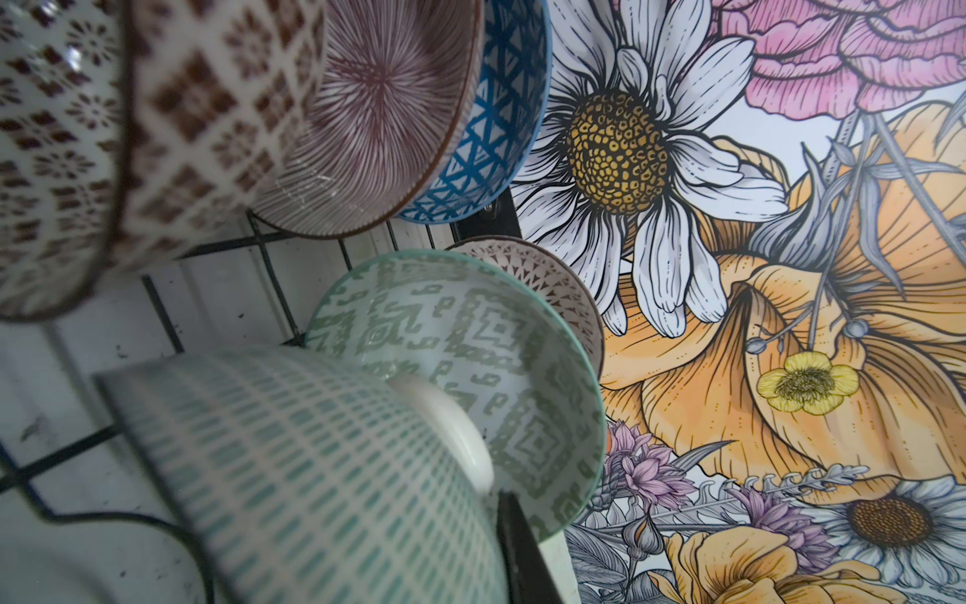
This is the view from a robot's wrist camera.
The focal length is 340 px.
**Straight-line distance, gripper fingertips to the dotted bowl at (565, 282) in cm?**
11.3 cm.

